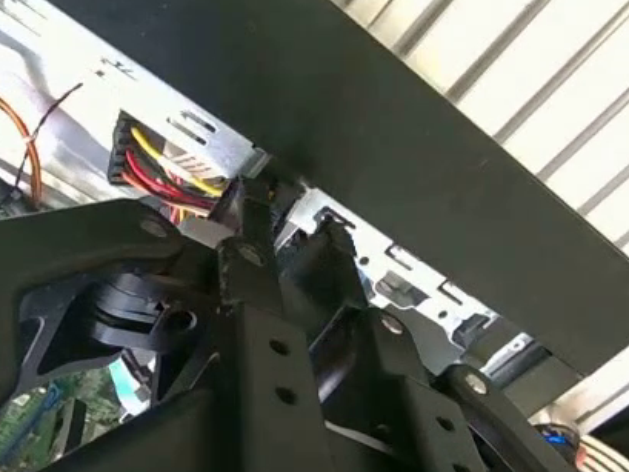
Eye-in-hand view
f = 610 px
1. Compute the depth of point (x=336, y=409) in camera coordinates. In inches, please. Tell me briefly.
Around 4.5 inches.
2. Checking: how far is the wired plug at (x=200, y=179) from my camera right now, in inches? Tell me briefly.
That's 6.8 inches.
3. Identify the one closer to the camera: point (x=89, y=337) or point (x=377, y=86). Tell me briefly.
Pretty sure it's point (x=89, y=337).
4. Please tell me the depth of point (x=391, y=357) as seen from the camera. In inches, please. Tell me briefly.
Looks like 4.4 inches.
5. Depth-wise, which is further back, point (x=34, y=132) or point (x=199, y=388)? Tell me briefly.
Point (x=34, y=132) is further.
